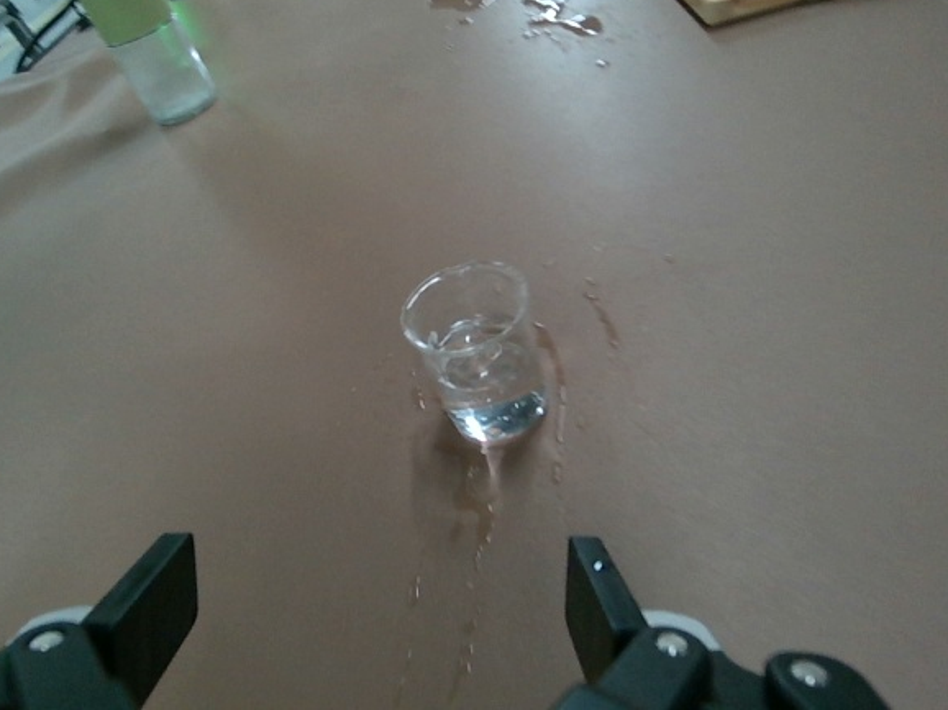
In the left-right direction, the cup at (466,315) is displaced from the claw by 3.1 cm to the right.
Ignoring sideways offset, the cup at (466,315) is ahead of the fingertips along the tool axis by 15.2 cm.
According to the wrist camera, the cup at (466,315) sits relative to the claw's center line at 4.4 cm up.
